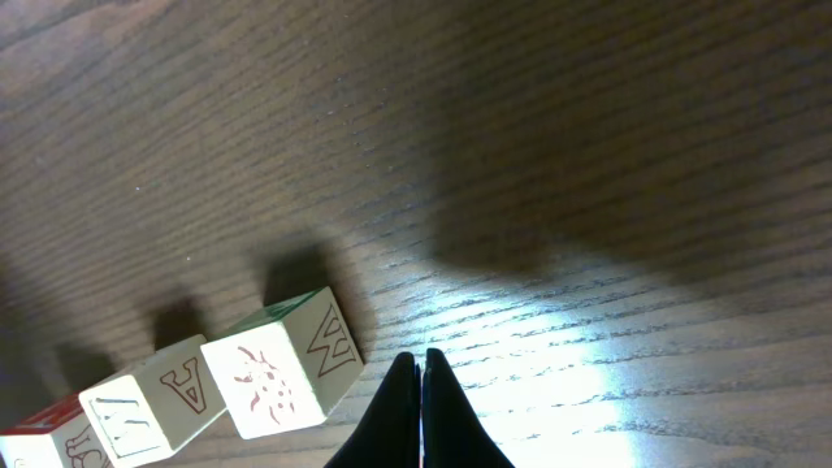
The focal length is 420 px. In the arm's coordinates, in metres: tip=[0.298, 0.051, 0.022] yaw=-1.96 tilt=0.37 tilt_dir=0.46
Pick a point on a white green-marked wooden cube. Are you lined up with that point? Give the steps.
White green-marked wooden cube: pixel (284, 359)
Going straight down, the gripper lands at: (443, 329)
Gap right in the picture: about -0.036 m
Gap up in the picture: about -0.002 m
Picture right, in the arm's axes = (cos(yaw), sin(yaw)) = (cos(-1.96), sin(-1.96)) = (-0.379, -0.925)
Picture up, in the arm's axes = (-sin(yaw), cos(yaw)) = (0.925, -0.379)
Move = gap right * picture right + gap up * picture up = -0.036 * (-0.379, -0.925) + (-0.002) * (0.925, -0.379) = (0.012, 0.034) m
Goal = tip + move = (0.298, 0.051) + (0.012, 0.034) = (0.310, 0.085) m
Length of the move = sqrt(0.012^2 + 0.034^2) = 0.036 m
Lined up (within 0.02 m)? 0.036 >= 0.02, so no
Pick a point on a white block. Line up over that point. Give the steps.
White block: pixel (151, 407)
Going straight down, the gripper lands at: (443, 329)
Gap right in the picture: about -0.086 m
Gap up in the picture: about -0.027 m
Picture right, in the arm's axes = (cos(yaw), sin(yaw)) = (cos(-1.96), sin(-1.96)) = (-0.379, -0.925)
Picture up, in the arm's axes = (-sin(yaw), cos(yaw)) = (0.925, -0.379)
Move = gap right * picture right + gap up * picture up = -0.086 * (-0.379, -0.925) + (-0.027) * (0.925, -0.379) = (0.008, 0.090) m
Goal = tip + move = (0.298, 0.051) + (0.008, 0.090) = (0.306, 0.141) m
Length of the move = sqrt(0.008^2 + 0.090^2) = 0.090 m
Lined up before moving (within 0.02 m)? 0.090 >= 0.02, so no
